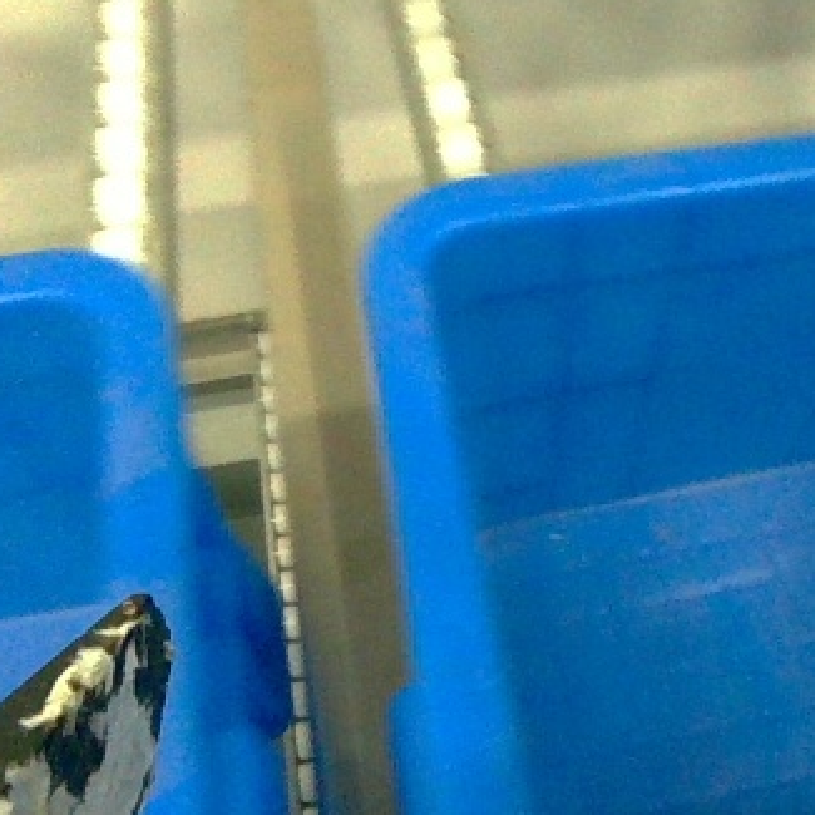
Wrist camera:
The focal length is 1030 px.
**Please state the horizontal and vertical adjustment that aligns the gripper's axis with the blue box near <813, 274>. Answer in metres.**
Right by 0.075 metres and down by 0.041 metres

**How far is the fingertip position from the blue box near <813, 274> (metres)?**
About 0.203 metres

